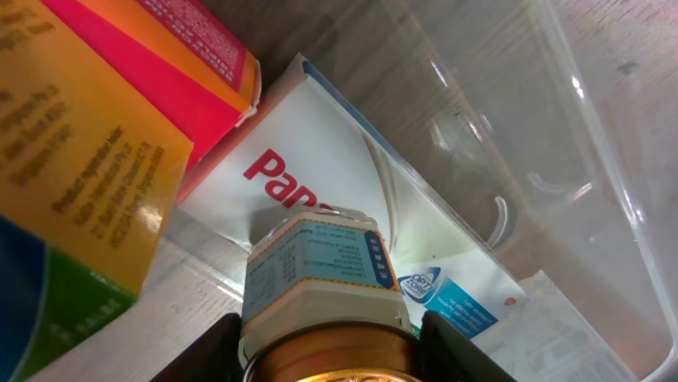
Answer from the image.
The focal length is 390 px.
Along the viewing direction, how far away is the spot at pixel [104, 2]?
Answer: 63 mm
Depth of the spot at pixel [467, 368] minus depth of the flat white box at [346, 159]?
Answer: -41 mm
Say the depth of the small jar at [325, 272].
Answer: 89 mm
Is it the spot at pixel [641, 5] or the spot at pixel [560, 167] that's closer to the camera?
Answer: the spot at pixel [641, 5]
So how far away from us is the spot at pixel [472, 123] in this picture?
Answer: 138 mm
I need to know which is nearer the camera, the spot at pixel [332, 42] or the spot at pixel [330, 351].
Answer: the spot at pixel [330, 351]
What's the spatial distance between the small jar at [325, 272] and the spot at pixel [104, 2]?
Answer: 66 mm
